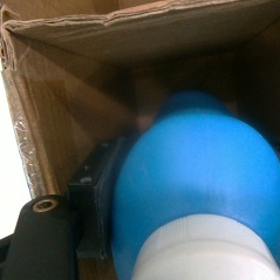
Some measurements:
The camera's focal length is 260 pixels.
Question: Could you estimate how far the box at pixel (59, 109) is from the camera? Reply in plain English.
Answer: Roughly 10.5 cm from the viewpoint.

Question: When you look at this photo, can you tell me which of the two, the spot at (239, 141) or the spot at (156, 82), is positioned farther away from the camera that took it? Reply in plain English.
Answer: The spot at (156, 82), it's more distant.

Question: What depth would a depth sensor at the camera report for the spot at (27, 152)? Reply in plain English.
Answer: Somewhere near 8.8 cm.

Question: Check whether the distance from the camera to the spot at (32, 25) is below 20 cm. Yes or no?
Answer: Yes

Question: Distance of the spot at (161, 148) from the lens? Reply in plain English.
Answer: 7.2 cm or so.

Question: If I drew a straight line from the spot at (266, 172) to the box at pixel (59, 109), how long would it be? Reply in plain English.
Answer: That's roughly 8.0 cm.

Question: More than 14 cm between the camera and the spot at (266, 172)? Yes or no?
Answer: No

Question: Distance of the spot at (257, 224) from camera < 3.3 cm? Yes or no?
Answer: No

